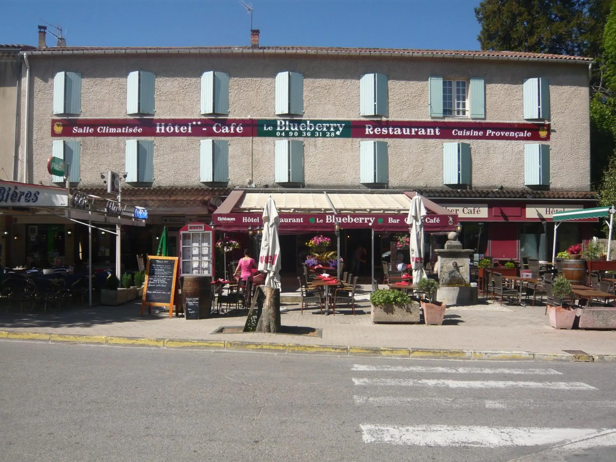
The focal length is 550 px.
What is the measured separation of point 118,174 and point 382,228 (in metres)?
8.68

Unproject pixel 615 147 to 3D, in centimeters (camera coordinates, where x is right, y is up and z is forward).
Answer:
(1413, 382, 2514)

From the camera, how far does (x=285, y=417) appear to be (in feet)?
18.5

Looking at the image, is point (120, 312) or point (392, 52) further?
point (392, 52)

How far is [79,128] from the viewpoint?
21.6m

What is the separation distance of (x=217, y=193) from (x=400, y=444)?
55.6 feet

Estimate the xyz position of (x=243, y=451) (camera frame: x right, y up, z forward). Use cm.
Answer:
(-55, -189, 468)

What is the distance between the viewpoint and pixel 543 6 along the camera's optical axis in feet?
104

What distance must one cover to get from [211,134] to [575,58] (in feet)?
49.4

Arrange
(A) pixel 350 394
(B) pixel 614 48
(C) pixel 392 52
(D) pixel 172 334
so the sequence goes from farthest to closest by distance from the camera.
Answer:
1. (B) pixel 614 48
2. (C) pixel 392 52
3. (D) pixel 172 334
4. (A) pixel 350 394

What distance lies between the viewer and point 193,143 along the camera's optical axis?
21.5 metres

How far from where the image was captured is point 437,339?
10.3m

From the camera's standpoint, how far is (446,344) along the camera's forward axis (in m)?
9.83

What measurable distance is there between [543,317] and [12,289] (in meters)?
12.9

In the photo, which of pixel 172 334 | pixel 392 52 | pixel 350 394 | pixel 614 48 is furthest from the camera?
pixel 614 48

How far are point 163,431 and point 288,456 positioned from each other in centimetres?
129

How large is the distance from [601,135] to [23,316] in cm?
2522

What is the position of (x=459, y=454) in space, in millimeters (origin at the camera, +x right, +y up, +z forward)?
(1309, -1924, 4719)

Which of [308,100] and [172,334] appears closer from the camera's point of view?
[172,334]

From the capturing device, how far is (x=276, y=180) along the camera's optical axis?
842 inches

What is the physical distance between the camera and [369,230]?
22.2 m

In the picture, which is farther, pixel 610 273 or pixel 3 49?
pixel 3 49

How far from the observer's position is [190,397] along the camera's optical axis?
20.5 ft
